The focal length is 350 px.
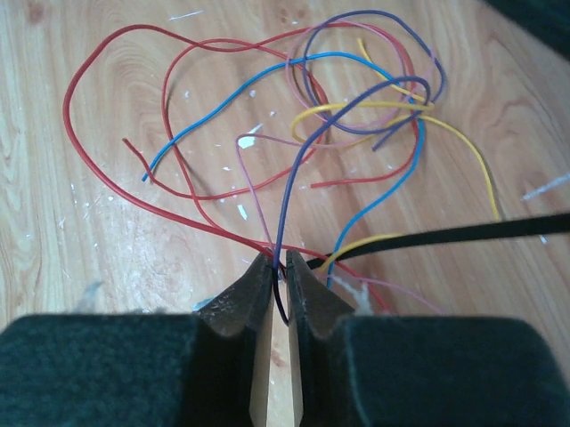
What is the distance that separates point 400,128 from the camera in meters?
0.189

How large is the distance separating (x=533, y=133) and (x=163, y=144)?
0.667 feet

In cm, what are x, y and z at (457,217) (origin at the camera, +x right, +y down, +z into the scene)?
(9.0, 0.3, 17.8)

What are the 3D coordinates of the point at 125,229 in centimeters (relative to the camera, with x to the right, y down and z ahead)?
(-8.9, 1.0, 19.6)

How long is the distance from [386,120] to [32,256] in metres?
0.216

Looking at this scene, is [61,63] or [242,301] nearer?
[242,301]

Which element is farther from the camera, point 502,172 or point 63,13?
point 63,13

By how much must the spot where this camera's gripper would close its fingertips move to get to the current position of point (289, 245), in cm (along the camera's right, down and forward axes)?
(1.0, -0.2, 3.6)

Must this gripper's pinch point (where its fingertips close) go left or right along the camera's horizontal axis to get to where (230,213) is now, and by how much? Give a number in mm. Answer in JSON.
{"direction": "left", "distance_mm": 22}

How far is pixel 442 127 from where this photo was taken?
0.614 feet

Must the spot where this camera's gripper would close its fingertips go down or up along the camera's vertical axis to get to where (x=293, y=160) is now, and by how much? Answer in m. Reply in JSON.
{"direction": "up", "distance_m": 0.048}

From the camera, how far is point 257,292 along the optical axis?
9.5 centimetres

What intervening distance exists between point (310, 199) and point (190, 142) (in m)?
0.078

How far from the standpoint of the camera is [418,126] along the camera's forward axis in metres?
0.188

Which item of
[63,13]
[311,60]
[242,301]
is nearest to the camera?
[242,301]

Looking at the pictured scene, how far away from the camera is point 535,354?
0.102 feet

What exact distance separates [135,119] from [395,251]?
168mm

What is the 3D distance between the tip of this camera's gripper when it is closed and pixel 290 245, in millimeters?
37

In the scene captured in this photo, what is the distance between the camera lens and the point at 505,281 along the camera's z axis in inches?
6.71

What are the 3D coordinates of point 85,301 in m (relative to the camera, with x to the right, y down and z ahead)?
(-0.109, 0.050, 0.191)

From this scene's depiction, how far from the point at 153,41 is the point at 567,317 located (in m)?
0.274

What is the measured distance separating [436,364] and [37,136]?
253 millimetres

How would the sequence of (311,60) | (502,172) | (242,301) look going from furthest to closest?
1. (311,60)
2. (502,172)
3. (242,301)

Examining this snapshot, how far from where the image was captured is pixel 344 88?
0.645 ft

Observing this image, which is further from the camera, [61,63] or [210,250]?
[61,63]

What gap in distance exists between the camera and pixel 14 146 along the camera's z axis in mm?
213

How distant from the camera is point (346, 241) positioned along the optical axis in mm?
182
